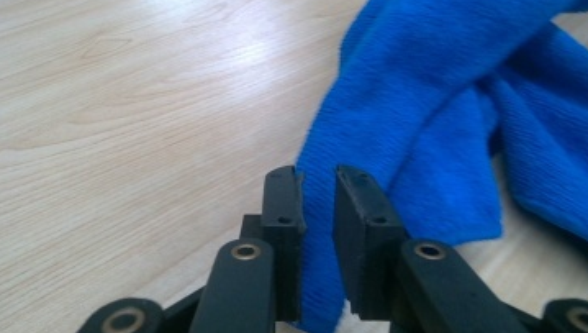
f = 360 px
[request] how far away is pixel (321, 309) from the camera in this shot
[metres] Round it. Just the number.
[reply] 0.10
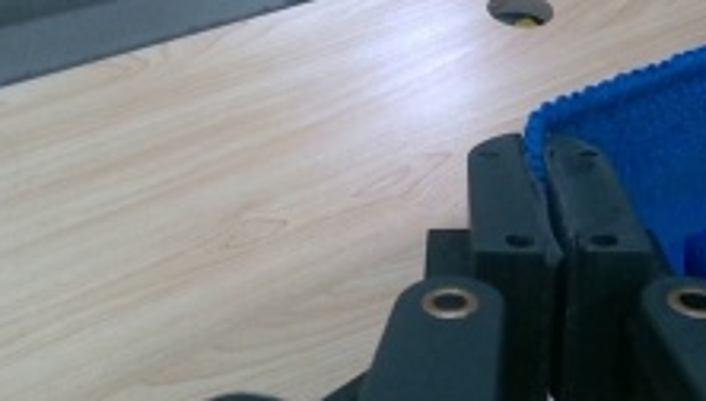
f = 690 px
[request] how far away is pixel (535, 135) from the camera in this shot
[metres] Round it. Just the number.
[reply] 0.11
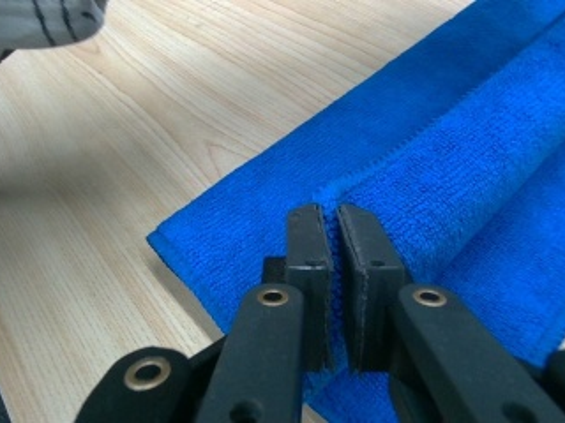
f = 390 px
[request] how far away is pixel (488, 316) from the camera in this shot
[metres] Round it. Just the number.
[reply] 0.12
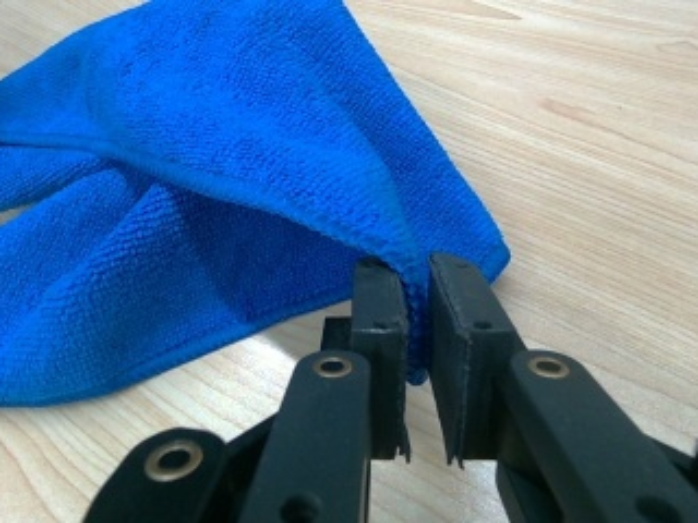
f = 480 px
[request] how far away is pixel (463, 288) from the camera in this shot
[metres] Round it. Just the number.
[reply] 0.09
